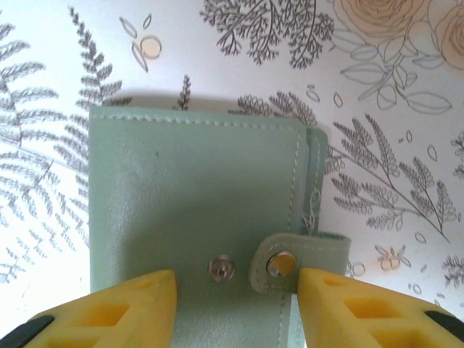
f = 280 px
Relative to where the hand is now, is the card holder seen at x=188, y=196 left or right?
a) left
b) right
a
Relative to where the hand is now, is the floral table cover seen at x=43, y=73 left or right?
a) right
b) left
b
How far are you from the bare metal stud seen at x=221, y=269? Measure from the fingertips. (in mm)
7 mm
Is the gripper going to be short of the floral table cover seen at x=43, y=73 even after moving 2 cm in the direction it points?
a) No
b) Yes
b
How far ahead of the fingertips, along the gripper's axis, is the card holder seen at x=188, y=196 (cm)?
1.3 cm
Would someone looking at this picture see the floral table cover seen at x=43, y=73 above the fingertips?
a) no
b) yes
b
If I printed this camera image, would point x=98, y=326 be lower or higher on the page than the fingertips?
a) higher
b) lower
b
